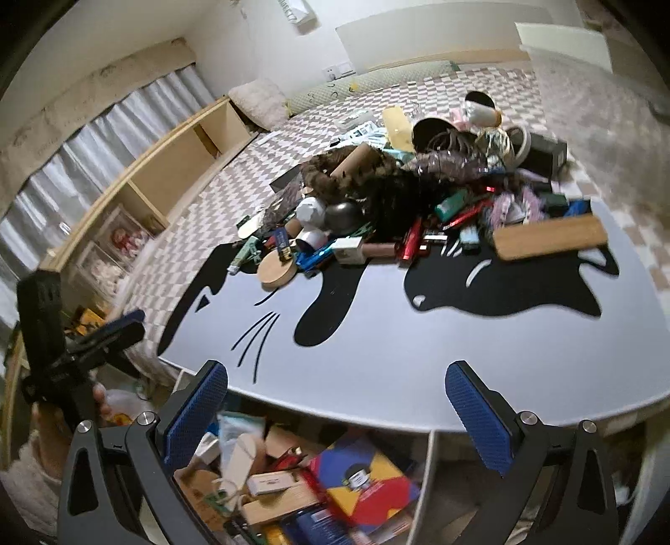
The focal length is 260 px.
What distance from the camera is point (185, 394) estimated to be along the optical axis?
0.08 m

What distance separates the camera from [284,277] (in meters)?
0.37

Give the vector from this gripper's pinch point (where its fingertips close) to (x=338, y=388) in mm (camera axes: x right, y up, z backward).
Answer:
(-1, -60, -109)

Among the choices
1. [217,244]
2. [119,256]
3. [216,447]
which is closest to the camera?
[216,447]

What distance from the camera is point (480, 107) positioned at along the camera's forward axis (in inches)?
12.45

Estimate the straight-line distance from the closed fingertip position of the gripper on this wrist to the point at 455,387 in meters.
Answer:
0.06

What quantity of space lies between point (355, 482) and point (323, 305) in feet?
0.67

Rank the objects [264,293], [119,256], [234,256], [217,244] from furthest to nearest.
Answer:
[119,256]
[217,244]
[234,256]
[264,293]

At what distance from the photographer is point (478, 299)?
0.23 m

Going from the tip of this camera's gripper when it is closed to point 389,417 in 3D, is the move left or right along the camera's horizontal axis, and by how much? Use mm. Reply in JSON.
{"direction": "right", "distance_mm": 44}

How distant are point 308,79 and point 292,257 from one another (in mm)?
1319

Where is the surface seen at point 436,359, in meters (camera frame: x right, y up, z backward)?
(0.089, -0.064, -0.216)

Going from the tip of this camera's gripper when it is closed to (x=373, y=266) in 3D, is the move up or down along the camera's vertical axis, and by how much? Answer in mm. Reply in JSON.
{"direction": "up", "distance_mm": 65}

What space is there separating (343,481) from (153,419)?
17.7 centimetres

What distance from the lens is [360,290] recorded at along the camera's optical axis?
30.9 cm

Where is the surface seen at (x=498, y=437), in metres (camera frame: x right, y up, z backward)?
(0.052, -0.048, -0.062)

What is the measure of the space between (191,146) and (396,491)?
1.52 m

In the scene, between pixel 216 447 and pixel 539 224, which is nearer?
pixel 539 224

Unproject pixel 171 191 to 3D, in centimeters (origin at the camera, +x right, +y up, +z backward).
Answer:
(-78.9, 46.2, -98.1)

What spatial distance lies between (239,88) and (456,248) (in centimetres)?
130.3

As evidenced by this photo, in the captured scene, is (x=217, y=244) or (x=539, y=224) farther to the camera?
(x=217, y=244)

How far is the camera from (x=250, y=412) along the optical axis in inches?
11.15

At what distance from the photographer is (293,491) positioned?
188 mm

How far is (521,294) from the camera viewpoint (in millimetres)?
212

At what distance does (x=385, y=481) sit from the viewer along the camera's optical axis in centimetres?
16.4

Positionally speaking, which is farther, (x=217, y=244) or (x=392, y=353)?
(x=217, y=244)

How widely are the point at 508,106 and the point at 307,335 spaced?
30.20 inches
